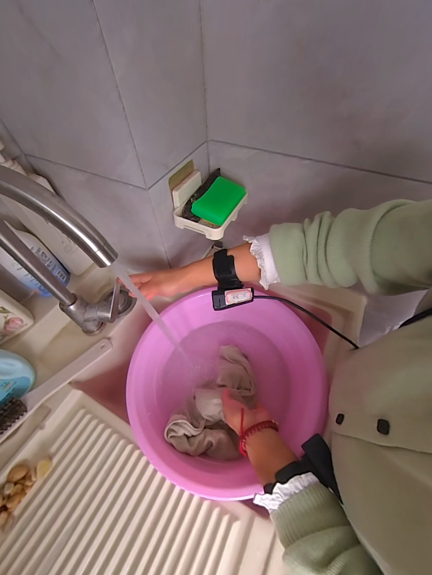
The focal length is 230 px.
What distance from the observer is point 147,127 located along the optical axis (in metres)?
0.275

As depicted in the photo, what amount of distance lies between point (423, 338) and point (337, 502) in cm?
21.5

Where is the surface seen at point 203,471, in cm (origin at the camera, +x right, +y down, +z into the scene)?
(-2.0, 28.5, 35.3)

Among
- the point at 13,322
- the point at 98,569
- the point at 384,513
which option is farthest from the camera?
the point at 13,322

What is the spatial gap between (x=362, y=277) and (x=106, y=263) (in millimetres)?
287

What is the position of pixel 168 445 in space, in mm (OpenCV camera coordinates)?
(-80, 264, 380)

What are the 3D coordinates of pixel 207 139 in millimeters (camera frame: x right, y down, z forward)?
(-15, -261, 401)

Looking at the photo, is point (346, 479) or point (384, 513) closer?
point (384, 513)

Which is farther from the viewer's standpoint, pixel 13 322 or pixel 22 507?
pixel 13 322

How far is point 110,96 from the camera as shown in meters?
0.241

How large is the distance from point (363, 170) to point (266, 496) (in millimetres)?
446

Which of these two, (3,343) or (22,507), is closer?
(22,507)

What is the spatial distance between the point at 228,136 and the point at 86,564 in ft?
2.192

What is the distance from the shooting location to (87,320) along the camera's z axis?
455 millimetres

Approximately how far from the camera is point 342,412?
28.9 cm

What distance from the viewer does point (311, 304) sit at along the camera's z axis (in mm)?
508

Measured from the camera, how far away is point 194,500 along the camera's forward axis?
1.102 feet

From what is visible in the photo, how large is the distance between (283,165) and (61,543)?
0.651 m

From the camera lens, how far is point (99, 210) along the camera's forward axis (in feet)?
1.367

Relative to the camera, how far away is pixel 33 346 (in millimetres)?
460

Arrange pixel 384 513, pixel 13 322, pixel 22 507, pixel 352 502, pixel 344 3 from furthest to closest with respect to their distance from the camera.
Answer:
pixel 13 322 > pixel 22 507 > pixel 344 3 > pixel 352 502 > pixel 384 513

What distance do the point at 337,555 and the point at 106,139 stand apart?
1.690ft

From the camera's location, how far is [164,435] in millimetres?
395
